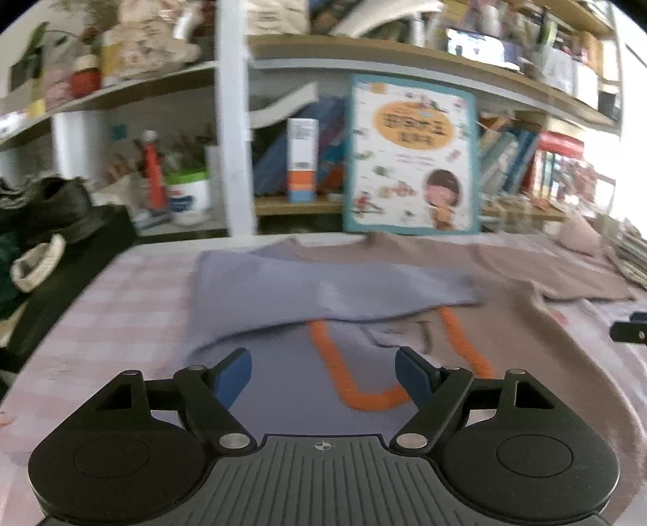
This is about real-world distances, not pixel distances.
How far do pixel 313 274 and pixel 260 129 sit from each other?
32.4 centimetres

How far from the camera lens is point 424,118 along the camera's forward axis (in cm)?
45.6

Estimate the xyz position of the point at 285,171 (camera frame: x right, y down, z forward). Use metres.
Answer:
(-0.070, -0.197, 0.524)

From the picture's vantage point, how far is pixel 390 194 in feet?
1.562

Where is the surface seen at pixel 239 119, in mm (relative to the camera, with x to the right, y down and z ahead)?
(-127, -239, 397)

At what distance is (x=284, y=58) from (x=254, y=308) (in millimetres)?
478

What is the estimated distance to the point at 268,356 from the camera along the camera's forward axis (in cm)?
22.9

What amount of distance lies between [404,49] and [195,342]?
50.9 cm

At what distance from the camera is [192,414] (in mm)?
68

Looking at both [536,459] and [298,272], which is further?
[298,272]

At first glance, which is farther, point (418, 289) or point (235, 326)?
point (418, 289)

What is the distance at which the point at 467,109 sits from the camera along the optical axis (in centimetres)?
45.3

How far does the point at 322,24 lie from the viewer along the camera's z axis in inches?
15.29

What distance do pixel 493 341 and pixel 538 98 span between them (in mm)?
637

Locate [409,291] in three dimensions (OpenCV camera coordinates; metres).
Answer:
(0.089, 0.013, 0.306)

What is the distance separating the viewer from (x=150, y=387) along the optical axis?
0.081 metres

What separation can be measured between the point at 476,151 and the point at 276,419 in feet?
1.749

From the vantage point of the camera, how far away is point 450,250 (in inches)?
15.52

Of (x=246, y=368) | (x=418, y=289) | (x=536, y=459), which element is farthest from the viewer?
(x=418, y=289)

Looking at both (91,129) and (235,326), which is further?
(91,129)

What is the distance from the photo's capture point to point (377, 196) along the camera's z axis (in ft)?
1.562

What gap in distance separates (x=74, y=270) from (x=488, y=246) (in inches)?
23.34

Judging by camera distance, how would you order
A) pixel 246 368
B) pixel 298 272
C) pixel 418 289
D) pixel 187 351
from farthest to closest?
pixel 298 272 → pixel 418 289 → pixel 187 351 → pixel 246 368
